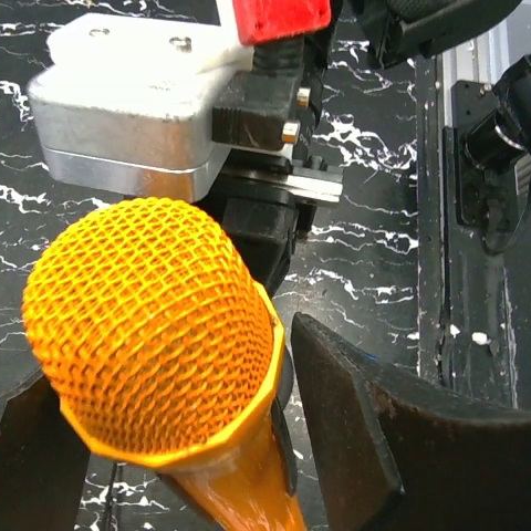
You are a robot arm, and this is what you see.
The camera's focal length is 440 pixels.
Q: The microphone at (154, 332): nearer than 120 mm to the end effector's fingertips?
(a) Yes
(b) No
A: a
